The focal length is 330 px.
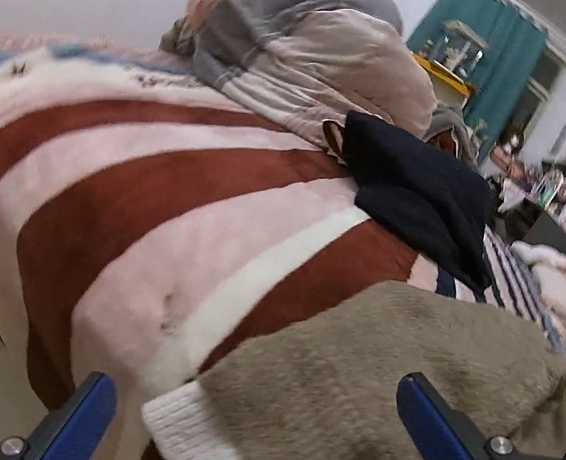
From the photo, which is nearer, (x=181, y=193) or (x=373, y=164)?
(x=181, y=193)

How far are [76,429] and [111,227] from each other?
141 millimetres

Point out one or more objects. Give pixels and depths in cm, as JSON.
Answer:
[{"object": "striped blanket", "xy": [152, 195], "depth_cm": 21.4}]

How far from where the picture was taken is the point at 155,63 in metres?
0.626

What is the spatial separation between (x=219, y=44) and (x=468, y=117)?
8.727ft

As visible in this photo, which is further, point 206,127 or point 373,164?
point 373,164

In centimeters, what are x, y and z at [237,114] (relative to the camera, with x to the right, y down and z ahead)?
(-6.9, -18.8, 51.2)

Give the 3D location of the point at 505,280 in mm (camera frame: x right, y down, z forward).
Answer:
(521, 94, 642)

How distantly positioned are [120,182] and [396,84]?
659mm

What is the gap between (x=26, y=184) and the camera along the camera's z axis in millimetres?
199

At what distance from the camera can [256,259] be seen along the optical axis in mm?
207

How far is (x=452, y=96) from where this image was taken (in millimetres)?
2496

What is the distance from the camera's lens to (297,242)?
0.806 feet

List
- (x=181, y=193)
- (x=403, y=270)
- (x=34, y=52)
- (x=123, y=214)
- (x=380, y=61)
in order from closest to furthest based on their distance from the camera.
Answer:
(x=123, y=214) → (x=181, y=193) → (x=403, y=270) → (x=34, y=52) → (x=380, y=61)

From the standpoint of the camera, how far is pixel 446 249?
0.439 metres

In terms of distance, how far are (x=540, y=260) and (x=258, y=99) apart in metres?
1.184

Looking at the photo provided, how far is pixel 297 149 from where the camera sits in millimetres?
486

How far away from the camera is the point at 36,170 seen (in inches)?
8.11
